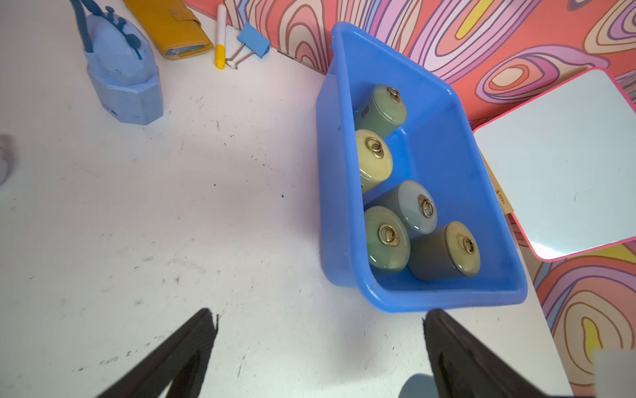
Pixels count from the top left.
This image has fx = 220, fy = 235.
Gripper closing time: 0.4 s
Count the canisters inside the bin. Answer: Five canisters
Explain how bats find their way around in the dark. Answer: Many bats make high-pitched sounds and listen for the echoes.
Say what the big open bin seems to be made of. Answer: Plastic
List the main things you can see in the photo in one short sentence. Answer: There is a blue bin holding canisters, a yellow wallet, a marker, a blue binder clip, a light-blue object and a white board with a red edge.
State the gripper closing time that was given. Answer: 0.4 s
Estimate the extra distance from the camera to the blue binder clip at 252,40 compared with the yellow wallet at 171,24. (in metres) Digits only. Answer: 0.079
